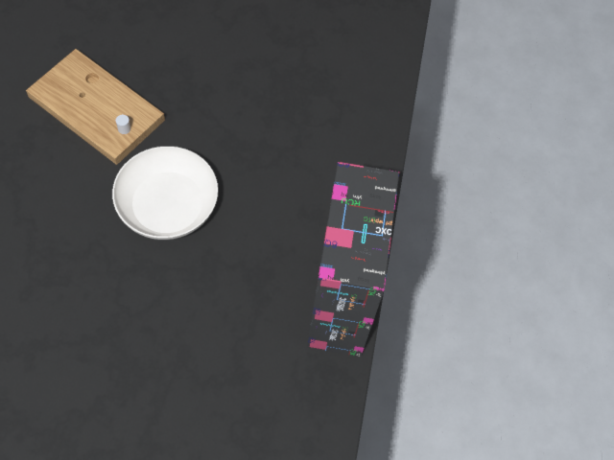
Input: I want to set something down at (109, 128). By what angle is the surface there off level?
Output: About 0°
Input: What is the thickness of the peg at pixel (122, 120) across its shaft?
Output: About 1.6cm
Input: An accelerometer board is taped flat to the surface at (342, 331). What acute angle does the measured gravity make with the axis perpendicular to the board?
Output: About 90°
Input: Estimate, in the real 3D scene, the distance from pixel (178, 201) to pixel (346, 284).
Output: About 33.2cm
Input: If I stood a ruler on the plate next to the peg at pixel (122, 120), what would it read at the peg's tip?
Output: About 2.0cm
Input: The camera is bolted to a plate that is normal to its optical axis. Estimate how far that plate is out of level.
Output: About 26°
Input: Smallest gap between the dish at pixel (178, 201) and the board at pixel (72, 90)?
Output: About 2.7cm
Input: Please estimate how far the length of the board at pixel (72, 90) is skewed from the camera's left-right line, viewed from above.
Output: About 39°
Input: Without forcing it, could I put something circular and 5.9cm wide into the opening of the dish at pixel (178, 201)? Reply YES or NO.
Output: YES
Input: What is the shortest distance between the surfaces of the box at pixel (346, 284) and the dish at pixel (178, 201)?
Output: About 13.8cm
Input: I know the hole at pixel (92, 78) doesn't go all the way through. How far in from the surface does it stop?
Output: About 0.9cm
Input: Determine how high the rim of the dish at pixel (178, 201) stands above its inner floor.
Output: About 2.9cm
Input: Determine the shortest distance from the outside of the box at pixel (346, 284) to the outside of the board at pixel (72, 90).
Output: About 27.3cm
